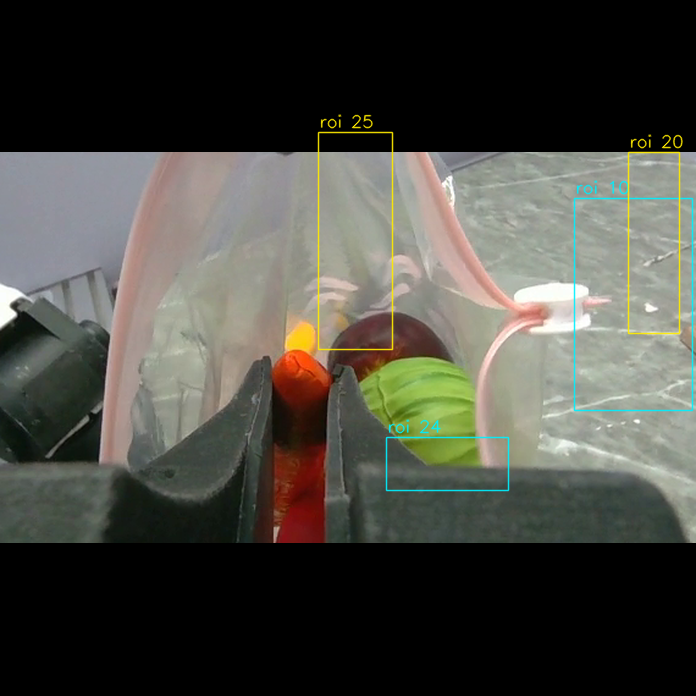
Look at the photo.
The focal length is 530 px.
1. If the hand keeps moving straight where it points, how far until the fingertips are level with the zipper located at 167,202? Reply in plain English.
Measured along the approach axis, the fingertips are short of the zipper located at 167,202 by 0.6 centimeters.
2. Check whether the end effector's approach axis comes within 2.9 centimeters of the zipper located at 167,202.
No
